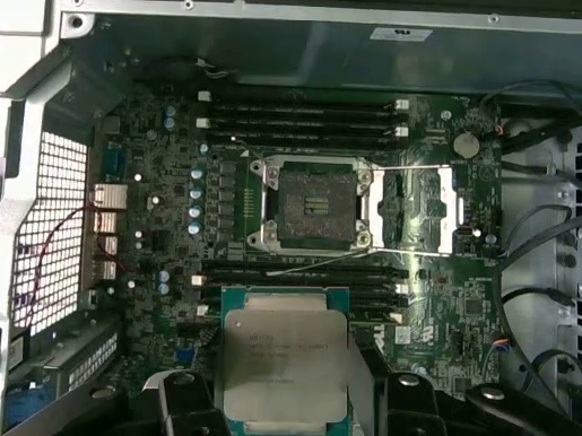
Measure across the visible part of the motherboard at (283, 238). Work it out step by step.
True size ≈ 29.0 cm
Edge pixels: (109, 237), (500, 241)
Apparent size = √((500 − 109)² + (241 − 237)²) = 391 px
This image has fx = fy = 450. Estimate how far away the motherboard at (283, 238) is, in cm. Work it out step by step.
Distance = focal length × true size / apparent size = 450 × 29.0 / 391 = 33.4 cm
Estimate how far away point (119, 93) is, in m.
0.286
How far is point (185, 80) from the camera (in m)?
0.336
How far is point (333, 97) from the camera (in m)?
0.344
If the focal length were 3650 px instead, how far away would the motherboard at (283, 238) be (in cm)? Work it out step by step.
Distance = focal length × true size / apparent size = 3650 × 29.0 / 391 = 270.7 cm
